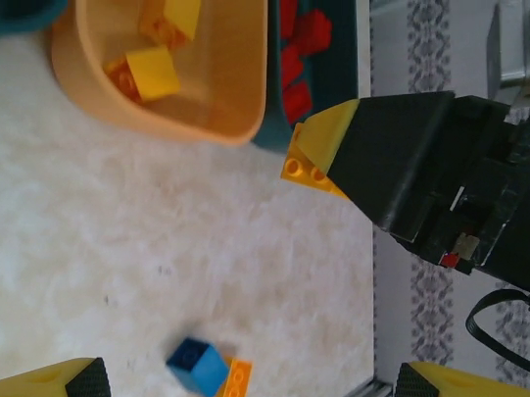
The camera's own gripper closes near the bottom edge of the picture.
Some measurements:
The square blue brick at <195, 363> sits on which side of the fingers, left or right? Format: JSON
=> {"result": "left"}
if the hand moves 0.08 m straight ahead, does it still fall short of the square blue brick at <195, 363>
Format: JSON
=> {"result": true}
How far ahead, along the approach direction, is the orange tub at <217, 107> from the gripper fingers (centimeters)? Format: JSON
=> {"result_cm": 30.4}
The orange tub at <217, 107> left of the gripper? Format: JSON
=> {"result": true}
